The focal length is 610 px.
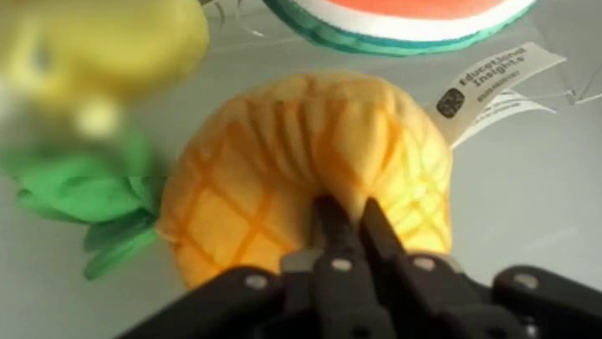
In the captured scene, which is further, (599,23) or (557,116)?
(557,116)

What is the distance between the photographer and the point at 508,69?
20.8 centimetres

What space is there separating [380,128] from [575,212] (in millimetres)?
187

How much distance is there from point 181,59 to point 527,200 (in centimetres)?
18.7

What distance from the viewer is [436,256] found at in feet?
0.440

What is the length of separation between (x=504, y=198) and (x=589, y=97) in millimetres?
64

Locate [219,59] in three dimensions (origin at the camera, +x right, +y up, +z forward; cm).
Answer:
(-4.7, 6.3, 34.6)

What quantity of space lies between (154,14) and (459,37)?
123 millimetres

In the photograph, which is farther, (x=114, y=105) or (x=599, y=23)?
(x=599, y=23)

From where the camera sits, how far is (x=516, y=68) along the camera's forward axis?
20.8cm

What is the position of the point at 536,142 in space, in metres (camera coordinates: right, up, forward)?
(0.119, 0.014, 0.331)

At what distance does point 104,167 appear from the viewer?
0.206 metres

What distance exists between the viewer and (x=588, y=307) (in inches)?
4.63

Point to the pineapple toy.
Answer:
[262, 181]

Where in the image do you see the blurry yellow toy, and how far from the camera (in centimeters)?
(101, 38), 21.8 centimeters

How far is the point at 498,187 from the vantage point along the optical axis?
1.050 feet

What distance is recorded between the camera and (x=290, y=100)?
0.171 m

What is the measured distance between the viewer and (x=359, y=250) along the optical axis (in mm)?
139

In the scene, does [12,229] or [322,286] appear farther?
[12,229]
